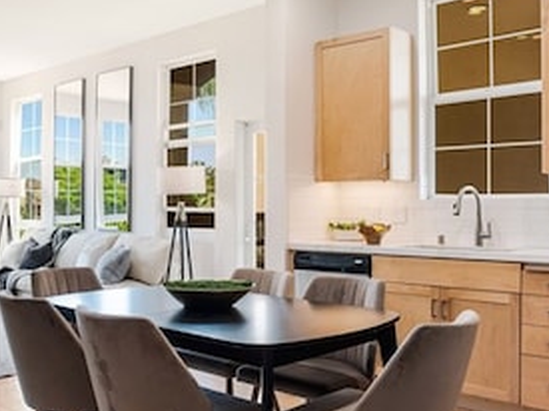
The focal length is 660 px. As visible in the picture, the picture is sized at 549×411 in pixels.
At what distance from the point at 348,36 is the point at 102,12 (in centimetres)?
258

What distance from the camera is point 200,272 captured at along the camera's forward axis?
251 inches

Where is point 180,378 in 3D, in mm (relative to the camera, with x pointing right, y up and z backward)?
(-295, -535, -2017)

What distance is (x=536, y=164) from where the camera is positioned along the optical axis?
14.3ft

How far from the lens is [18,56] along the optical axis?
769 cm

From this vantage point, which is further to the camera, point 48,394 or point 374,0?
point 374,0

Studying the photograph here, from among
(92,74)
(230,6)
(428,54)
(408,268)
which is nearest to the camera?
(408,268)

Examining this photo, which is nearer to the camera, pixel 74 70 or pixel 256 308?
pixel 256 308

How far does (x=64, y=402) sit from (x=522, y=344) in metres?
2.44

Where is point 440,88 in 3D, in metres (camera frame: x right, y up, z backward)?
(1.16, 0.83, -4.79)

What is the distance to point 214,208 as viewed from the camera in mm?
6312

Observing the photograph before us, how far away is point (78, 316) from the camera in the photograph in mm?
2062

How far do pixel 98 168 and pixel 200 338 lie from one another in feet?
19.1

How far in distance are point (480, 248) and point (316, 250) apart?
1.02 metres

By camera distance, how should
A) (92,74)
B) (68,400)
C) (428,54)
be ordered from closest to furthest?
(68,400)
(428,54)
(92,74)

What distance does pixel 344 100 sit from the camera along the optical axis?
15.5 feet

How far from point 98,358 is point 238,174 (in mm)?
4088

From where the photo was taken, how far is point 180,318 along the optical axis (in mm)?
2453

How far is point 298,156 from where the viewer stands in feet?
15.5

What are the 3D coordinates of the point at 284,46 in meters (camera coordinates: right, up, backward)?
(0.06, 1.11, -4.63)

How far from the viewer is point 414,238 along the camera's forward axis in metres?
4.75

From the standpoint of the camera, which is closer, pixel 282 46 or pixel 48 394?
pixel 48 394

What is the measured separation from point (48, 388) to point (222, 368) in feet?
2.63
